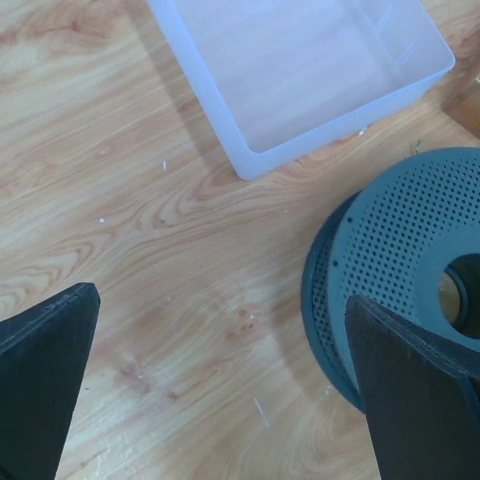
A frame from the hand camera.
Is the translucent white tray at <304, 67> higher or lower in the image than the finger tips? Higher
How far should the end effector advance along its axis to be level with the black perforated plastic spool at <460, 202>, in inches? About 4.8 in
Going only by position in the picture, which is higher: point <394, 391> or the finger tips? The finger tips
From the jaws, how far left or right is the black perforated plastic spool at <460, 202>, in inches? 6.1 in right
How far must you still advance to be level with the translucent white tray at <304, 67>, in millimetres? About 265 mm
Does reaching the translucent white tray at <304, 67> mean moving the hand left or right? Right
